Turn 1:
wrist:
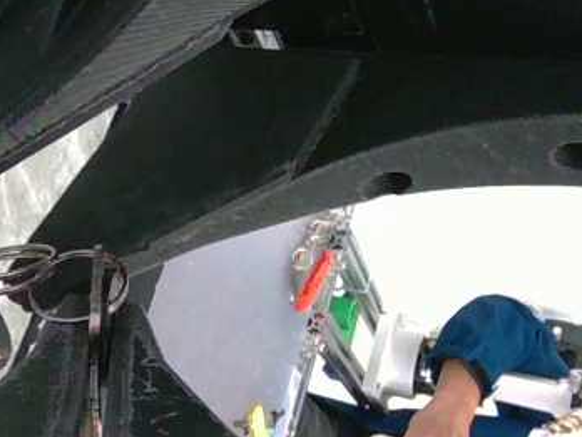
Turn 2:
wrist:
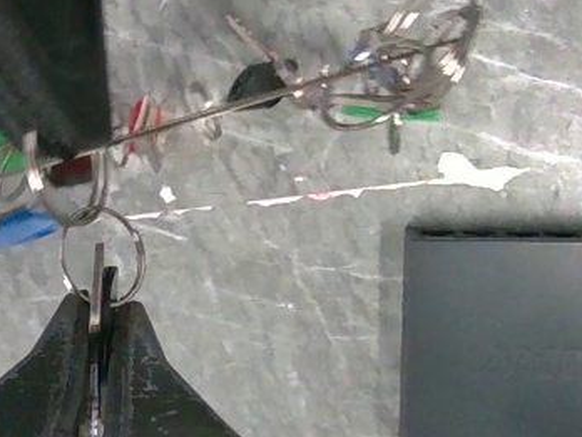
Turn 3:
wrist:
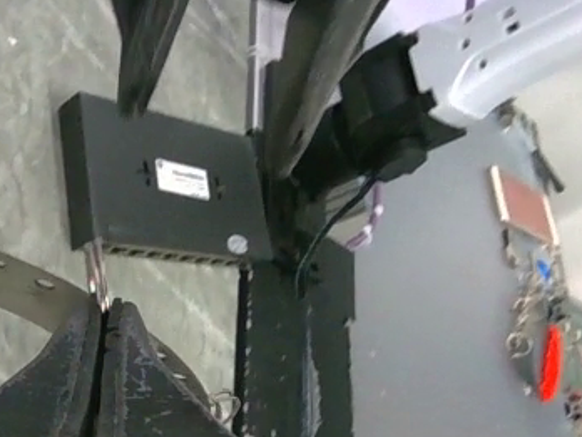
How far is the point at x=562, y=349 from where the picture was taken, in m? 0.905 metres
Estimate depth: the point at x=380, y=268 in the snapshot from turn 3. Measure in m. 0.688 metres
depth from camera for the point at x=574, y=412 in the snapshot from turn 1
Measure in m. 1.113 metres
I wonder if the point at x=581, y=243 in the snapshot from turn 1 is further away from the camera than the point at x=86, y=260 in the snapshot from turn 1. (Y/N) Y
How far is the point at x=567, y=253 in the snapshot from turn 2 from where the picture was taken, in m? 0.309 metres
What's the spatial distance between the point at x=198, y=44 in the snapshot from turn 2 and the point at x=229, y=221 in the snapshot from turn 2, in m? 0.081 metres
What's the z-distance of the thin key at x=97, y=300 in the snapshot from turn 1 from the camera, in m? 0.128 metres
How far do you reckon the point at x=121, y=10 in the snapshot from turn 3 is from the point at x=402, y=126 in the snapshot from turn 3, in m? 0.374 metres
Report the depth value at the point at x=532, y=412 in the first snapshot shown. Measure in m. 1.181 metres
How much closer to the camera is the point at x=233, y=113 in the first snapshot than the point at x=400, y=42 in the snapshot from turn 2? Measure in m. 0.167 metres
